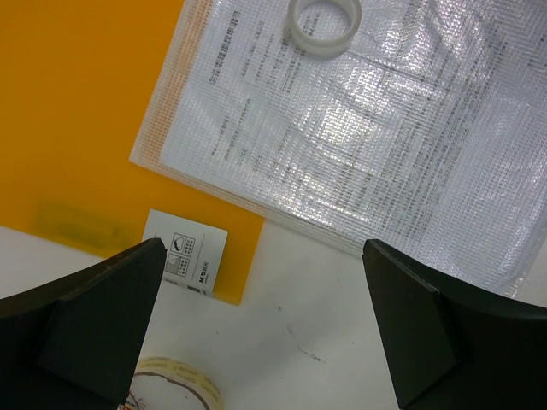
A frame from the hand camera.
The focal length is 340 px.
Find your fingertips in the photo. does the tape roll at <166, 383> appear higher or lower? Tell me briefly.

The tape roll at <166, 383> is lower in the photo.

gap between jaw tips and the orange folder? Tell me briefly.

Around 0.253 metres to the orange folder.

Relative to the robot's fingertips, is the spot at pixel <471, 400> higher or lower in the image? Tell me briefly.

In the image, the spot at pixel <471, 400> appears lower than the robot's fingertips.

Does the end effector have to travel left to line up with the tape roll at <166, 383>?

yes

